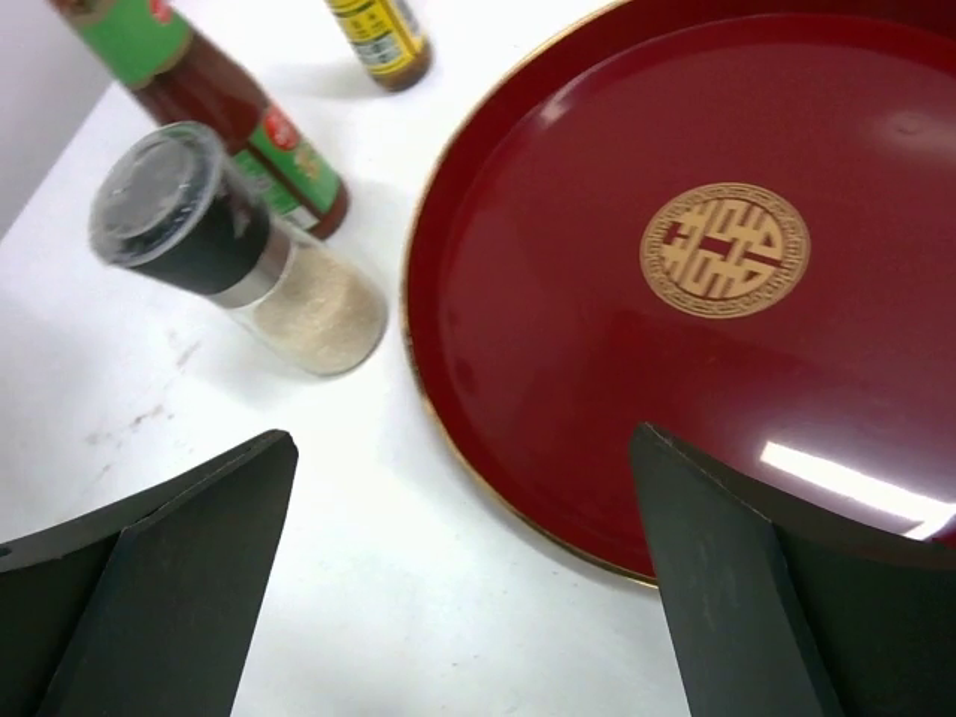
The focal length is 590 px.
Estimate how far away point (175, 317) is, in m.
0.386
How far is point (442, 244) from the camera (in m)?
0.317
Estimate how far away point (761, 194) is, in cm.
26.8
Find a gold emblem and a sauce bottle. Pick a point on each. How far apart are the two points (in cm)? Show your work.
Gold emblem: at (725, 250), depth ~ 26.5 cm
Sauce bottle: at (174, 70), depth ~ 25.6 cm
Difference across the image ~ 25.8 cm
Depth difference = 26.5 - 25.6 = 0.9 cm
Distance = sqrt(difference across the image**2 + depth difference**2) = sqrt(25.8**2 + 0.9**2) = 25.8 cm
